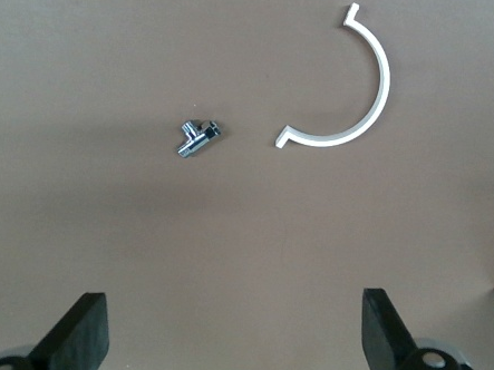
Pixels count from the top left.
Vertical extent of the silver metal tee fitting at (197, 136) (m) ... 0.016
